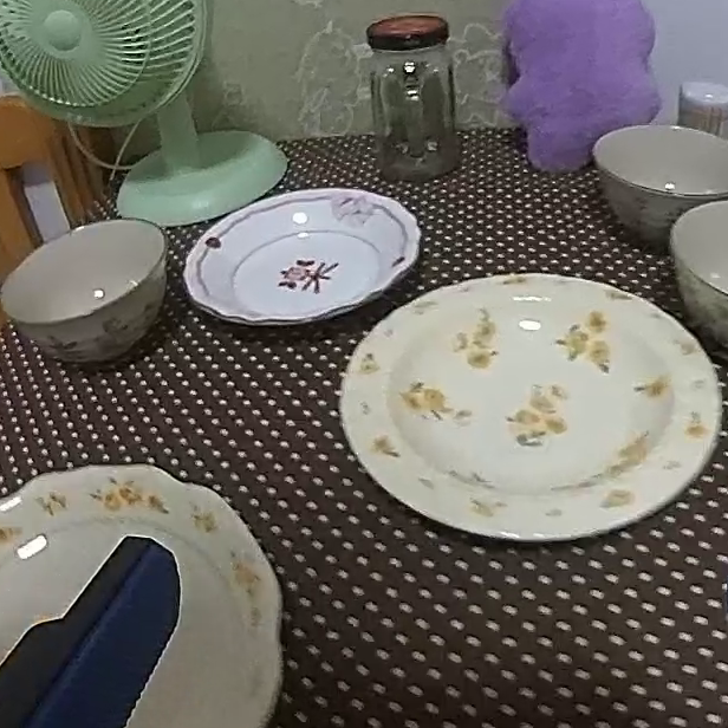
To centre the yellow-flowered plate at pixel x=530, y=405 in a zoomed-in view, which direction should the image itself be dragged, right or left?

left

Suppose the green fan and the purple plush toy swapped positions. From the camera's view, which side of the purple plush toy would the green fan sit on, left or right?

right

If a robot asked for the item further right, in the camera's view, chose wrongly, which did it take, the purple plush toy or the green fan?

the green fan

